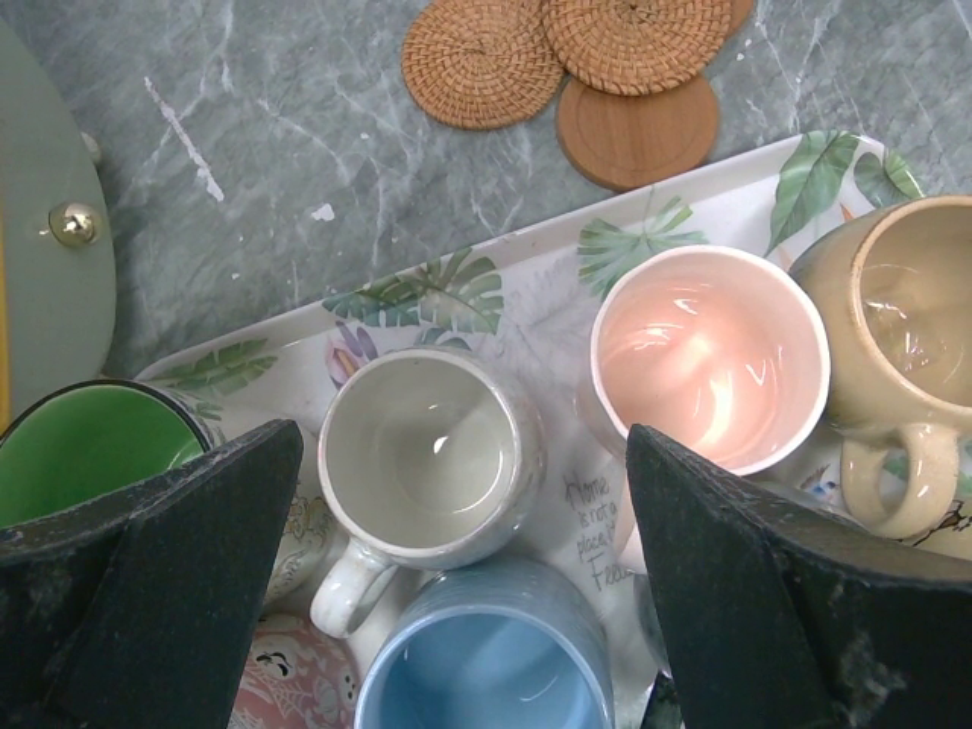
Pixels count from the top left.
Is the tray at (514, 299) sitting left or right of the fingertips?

Right.

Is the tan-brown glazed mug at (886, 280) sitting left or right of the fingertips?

Right.

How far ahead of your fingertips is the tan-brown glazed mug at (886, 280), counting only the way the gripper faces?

0.134 m.

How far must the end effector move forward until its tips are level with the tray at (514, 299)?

0.154 m.

